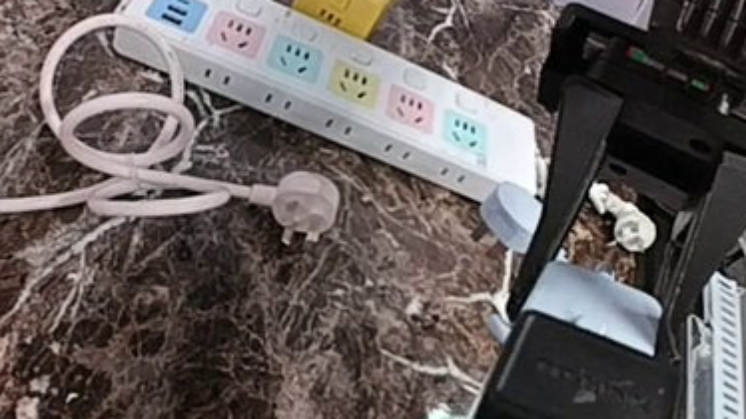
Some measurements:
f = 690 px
The physical width of the plug seen at column 308, row 198 comes out to 4 cm.
